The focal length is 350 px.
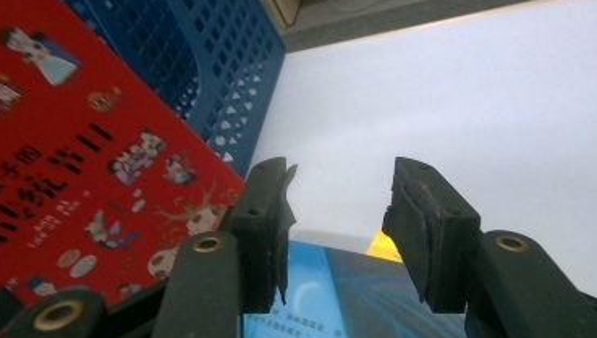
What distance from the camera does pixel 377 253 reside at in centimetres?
23.3

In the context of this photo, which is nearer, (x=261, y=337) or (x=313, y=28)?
(x=261, y=337)

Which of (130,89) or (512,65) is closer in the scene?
(130,89)

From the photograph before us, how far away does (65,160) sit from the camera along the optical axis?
191 millimetres

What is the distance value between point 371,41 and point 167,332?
0.391 m

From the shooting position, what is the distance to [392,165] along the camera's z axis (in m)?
0.288

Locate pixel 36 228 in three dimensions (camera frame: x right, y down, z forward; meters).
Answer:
(-0.142, 0.032, 0.194)

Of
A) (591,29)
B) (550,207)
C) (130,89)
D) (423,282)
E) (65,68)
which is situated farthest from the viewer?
(591,29)

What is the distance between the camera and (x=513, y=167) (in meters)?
0.245

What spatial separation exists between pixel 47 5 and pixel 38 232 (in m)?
0.118

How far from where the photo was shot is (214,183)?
0.843 feet

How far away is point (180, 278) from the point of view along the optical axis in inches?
2.40

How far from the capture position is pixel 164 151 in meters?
0.224

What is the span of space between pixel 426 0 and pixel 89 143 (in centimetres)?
156.5

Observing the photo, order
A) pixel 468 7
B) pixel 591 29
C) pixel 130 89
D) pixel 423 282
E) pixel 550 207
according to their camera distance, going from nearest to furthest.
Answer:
pixel 423 282
pixel 130 89
pixel 550 207
pixel 591 29
pixel 468 7

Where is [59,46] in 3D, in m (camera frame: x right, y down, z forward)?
(-0.115, -0.059, 0.170)

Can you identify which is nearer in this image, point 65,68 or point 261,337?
point 65,68

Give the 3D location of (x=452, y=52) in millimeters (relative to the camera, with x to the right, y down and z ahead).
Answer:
(147, -112, 329)

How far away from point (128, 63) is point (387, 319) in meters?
0.315

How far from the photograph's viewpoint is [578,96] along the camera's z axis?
0.253 m

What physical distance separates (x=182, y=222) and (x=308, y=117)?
6.74 inches

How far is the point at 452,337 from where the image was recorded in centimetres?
17.7

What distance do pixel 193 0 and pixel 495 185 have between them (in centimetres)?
28.5
